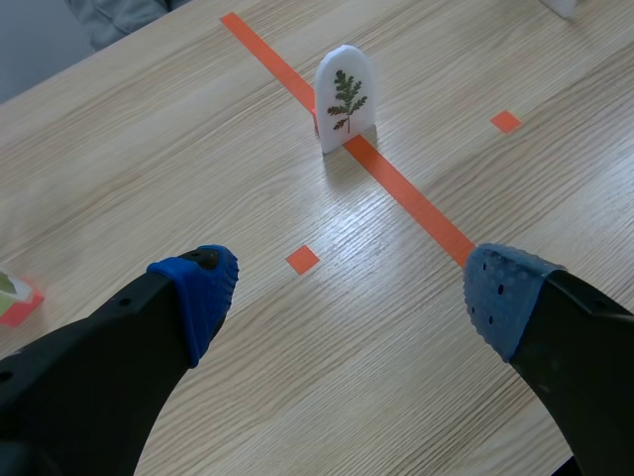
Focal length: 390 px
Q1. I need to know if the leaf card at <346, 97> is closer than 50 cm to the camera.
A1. yes

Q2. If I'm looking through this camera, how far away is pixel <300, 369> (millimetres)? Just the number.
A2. 274

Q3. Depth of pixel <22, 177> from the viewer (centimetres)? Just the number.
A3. 39.9

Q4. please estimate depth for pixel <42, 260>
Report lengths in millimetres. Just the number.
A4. 351

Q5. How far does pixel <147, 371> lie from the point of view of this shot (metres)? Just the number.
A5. 0.087

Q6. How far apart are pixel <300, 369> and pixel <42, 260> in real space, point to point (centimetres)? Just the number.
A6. 26.2

